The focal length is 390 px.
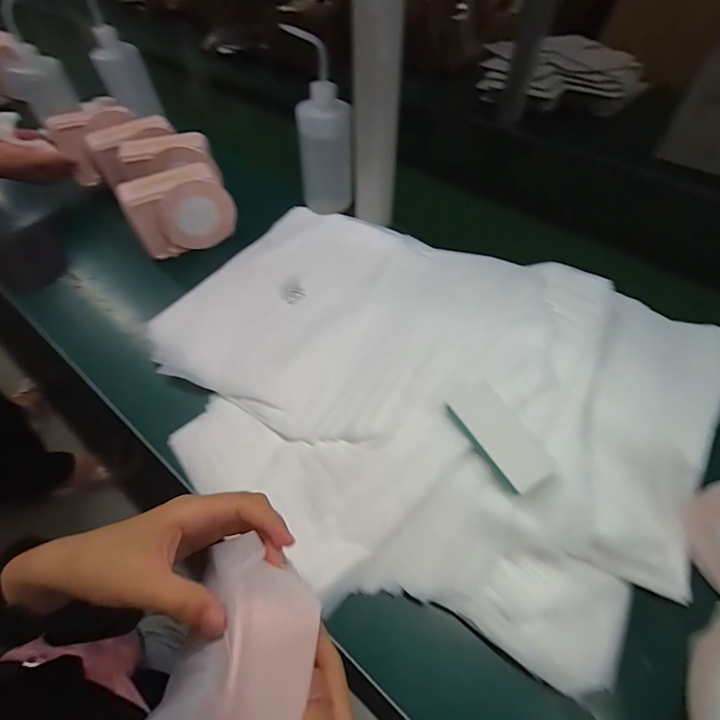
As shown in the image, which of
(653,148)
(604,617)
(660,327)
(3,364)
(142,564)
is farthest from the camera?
(3,364)

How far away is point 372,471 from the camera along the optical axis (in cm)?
33.9

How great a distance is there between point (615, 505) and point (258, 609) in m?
0.274

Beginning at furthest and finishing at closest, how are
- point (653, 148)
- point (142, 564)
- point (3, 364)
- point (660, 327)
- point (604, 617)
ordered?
point (3, 364) → point (653, 148) → point (660, 327) → point (604, 617) → point (142, 564)

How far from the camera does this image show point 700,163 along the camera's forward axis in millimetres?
662

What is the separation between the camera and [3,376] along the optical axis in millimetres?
1145

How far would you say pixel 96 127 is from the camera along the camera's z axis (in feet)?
1.929

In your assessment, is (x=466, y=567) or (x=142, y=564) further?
(x=466, y=567)

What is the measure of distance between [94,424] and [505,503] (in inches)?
50.57

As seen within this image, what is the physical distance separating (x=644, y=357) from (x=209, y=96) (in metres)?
1.102

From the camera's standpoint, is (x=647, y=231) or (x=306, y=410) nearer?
(x=306, y=410)

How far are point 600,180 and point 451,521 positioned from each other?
0.755 m

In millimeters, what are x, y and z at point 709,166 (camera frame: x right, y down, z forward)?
(598, -331, 659)

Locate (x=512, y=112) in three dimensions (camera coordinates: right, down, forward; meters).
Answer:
(0.309, -0.502, 0.781)

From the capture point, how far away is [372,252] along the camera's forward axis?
54.2 cm

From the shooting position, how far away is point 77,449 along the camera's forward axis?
1.169 m

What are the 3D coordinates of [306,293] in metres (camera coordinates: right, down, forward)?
(-0.071, -0.088, 0.511)

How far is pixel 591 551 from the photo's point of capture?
0.985ft

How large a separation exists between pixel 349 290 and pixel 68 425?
1127 mm

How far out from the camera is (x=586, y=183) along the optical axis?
75.5 cm

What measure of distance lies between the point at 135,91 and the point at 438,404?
87.1 centimetres

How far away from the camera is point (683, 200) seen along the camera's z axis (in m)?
0.683

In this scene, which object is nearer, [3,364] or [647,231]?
[647,231]
